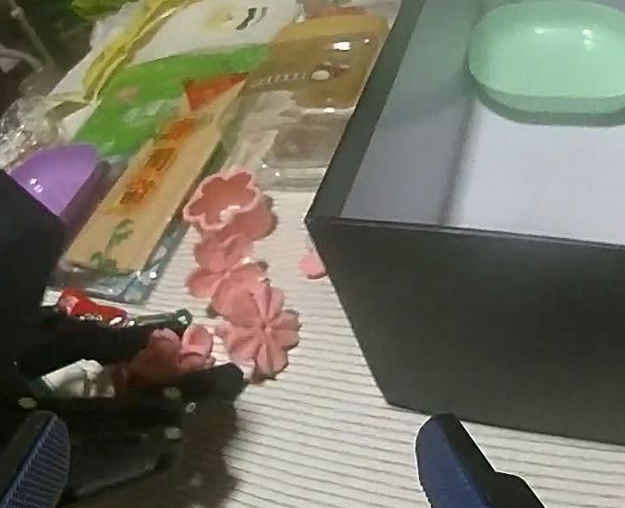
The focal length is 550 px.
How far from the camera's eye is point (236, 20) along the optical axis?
0.52 m

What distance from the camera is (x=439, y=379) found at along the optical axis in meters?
0.20

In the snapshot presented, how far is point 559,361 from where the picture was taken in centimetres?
16.5

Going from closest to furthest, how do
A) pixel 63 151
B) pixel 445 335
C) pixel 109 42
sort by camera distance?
1. pixel 445 335
2. pixel 63 151
3. pixel 109 42

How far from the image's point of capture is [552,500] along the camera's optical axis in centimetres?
19.0

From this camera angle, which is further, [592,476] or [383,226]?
[592,476]

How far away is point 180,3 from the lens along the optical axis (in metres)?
0.55

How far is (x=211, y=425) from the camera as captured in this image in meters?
0.26

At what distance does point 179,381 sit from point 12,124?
41.6 cm

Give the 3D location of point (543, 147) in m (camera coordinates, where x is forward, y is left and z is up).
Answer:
(0.314, -0.143, 0.065)

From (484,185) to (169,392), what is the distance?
20.6 centimetres

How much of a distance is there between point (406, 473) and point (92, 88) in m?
0.53

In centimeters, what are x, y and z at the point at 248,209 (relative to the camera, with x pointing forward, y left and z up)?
(32.5, 3.8, 2.7)

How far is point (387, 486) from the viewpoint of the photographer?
8.54 inches

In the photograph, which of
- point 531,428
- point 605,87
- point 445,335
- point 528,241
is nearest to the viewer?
point 528,241

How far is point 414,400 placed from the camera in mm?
227

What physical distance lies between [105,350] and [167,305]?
0.266 feet

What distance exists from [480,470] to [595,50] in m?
0.36

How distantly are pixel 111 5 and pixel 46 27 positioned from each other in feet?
0.67

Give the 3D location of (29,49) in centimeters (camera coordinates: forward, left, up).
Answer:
(130.6, 76.8, 57.6)

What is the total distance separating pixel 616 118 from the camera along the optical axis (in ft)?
1.01

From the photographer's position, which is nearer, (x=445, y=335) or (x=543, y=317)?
(x=543, y=317)
